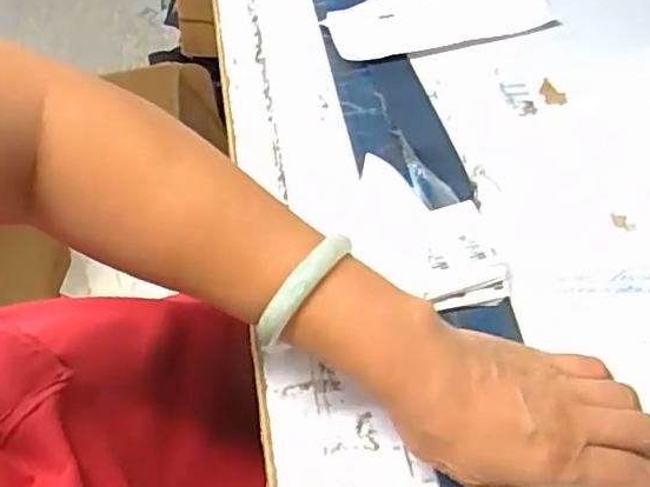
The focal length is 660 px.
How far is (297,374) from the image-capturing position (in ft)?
1.324

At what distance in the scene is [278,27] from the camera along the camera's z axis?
0.594 m

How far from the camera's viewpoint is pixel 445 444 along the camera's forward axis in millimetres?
331

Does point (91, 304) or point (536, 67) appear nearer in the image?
point (91, 304)

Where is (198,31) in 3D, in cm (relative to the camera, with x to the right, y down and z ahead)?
(-22.6, -37.9, 114.9)

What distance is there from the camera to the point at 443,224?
0.444 m

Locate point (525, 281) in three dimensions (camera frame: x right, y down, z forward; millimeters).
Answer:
(133, 25, 452)

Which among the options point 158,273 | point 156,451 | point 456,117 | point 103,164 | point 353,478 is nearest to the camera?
point 103,164

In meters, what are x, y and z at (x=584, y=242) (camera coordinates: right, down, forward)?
(0.178, -0.001, 0.472)

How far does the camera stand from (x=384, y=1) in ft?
1.964

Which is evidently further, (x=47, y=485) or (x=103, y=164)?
(x=47, y=485)

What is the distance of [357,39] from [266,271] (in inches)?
12.82

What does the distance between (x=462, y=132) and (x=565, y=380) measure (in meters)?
0.239

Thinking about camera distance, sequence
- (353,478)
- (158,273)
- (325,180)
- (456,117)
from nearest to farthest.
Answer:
(158,273) → (353,478) → (325,180) → (456,117)

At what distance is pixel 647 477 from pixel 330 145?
29.9 centimetres

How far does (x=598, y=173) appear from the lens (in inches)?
19.78

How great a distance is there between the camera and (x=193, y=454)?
451 millimetres

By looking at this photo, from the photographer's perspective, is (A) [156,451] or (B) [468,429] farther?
(A) [156,451]

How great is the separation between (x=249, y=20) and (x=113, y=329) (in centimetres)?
31.9

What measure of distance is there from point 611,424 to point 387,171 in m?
0.210

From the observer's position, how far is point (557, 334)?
43.3 cm

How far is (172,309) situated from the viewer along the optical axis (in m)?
0.503

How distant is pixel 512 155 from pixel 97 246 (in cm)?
33.2
